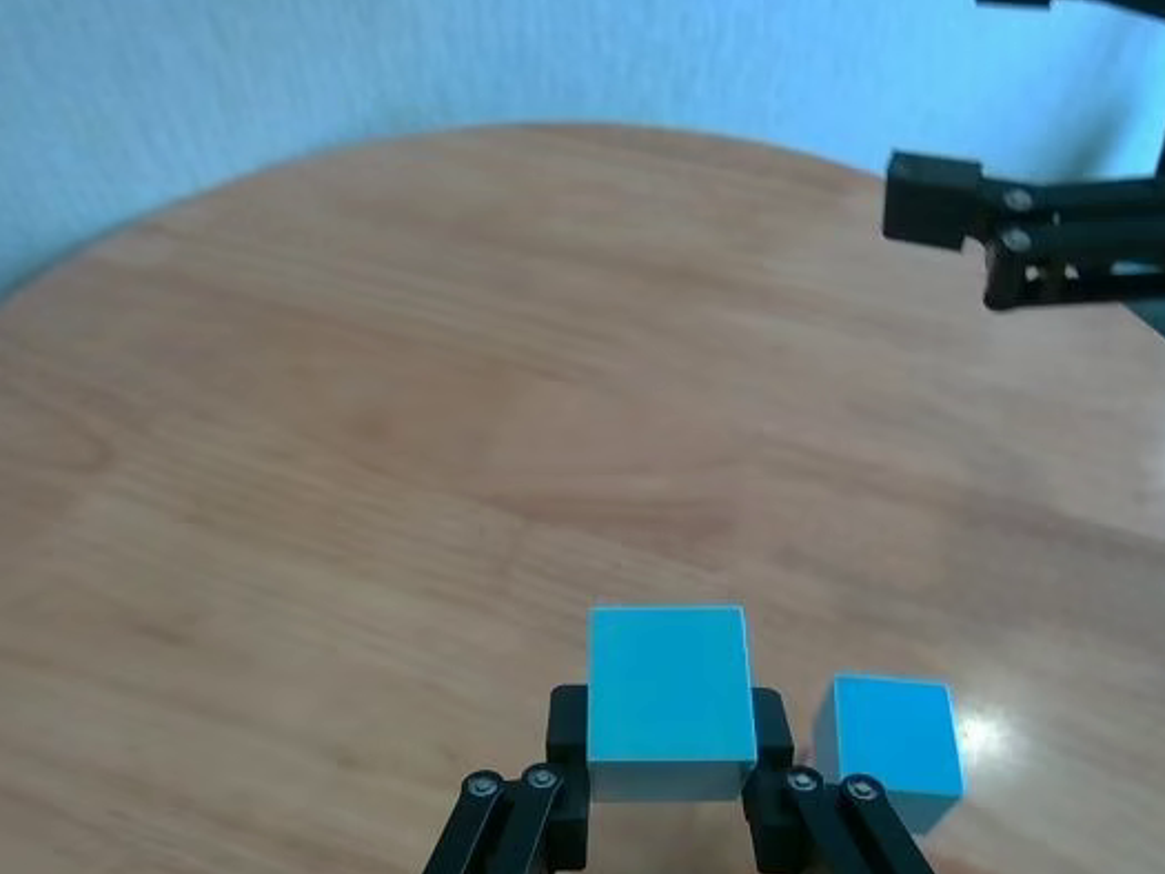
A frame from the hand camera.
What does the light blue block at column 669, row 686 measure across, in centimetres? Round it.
3
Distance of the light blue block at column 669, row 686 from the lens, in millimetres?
158
